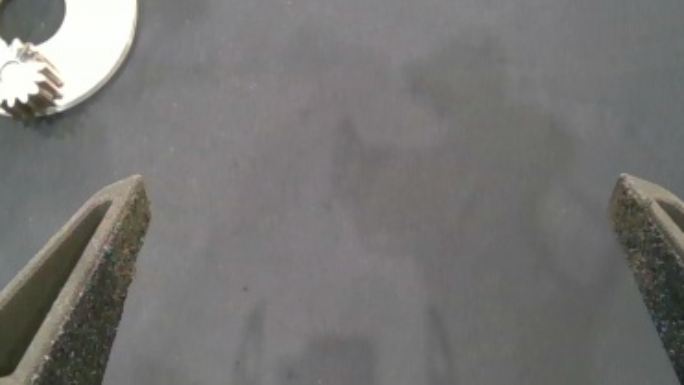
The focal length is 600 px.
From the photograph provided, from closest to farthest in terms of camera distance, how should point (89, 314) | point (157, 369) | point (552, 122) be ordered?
point (89, 314), point (157, 369), point (552, 122)

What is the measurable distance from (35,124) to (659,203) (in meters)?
0.367

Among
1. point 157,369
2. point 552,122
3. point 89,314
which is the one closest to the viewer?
point 89,314

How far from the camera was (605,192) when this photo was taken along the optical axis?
370 mm

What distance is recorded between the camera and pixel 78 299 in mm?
89

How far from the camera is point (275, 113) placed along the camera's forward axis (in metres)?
0.378

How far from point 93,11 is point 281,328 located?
0.234 m

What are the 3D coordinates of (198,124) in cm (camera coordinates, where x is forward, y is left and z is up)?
(37.6, 9.1, 4.3)

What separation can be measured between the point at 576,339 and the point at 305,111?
0.701 ft

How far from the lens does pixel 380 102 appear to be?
38.0cm

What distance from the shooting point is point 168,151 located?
372mm

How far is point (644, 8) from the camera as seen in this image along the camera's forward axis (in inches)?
15.56

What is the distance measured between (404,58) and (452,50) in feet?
0.102

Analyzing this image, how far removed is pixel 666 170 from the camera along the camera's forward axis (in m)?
0.373

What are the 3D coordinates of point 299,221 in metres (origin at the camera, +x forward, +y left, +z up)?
(0.364, 0.026, -0.018)

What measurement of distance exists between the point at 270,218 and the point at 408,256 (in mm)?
87

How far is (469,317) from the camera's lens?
0.354 metres

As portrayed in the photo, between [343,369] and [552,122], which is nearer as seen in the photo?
[343,369]

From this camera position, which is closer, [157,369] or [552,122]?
[157,369]

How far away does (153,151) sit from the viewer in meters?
0.372

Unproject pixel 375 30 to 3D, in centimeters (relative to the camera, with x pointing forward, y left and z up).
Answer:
(39.0, -2.1, 10.4)

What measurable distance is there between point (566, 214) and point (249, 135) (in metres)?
0.200
